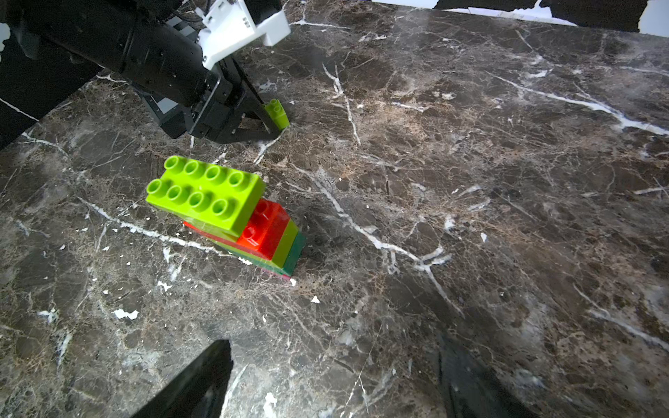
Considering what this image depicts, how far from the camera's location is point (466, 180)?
0.24 meters

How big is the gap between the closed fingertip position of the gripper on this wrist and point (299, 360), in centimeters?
12.5

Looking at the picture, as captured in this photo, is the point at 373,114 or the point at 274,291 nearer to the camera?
the point at 274,291

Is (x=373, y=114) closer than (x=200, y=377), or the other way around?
(x=200, y=377)

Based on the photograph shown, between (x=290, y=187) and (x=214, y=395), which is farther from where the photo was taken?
(x=290, y=187)

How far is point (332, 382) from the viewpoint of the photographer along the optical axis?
0.19 meters

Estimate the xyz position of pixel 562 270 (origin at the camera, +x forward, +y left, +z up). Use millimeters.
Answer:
(194, -192, -43)

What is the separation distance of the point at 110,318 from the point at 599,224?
477 mm

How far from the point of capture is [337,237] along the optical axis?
0.789 ft

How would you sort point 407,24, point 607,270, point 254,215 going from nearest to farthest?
point 254,215
point 607,270
point 407,24

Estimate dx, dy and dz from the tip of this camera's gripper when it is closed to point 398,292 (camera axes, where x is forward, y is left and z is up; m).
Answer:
(0.113, -0.059, -0.013)

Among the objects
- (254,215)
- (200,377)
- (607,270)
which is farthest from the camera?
(607,270)

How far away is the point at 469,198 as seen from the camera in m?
0.23

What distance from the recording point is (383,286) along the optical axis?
213mm

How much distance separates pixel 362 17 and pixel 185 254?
0.44 meters

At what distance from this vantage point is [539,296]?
18.9 centimetres

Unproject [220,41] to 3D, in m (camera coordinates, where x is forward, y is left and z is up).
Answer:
(0.222, 0.106, 0.153)

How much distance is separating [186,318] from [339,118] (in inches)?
10.90

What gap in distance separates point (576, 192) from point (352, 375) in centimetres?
25.6

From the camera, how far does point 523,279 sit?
0.20 metres

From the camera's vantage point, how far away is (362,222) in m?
0.24

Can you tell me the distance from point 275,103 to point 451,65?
0.24 meters

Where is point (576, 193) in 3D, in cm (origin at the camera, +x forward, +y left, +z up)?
(21.8, -22.9, 1.9)

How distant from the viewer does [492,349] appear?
18.0 cm

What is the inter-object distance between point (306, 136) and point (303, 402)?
265 mm

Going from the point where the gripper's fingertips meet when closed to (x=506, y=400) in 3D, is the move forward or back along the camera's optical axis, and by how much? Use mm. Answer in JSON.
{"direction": "back", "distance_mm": 33}

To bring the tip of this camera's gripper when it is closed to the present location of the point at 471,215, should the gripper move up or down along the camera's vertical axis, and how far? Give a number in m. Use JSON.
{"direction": "up", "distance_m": 0.051}
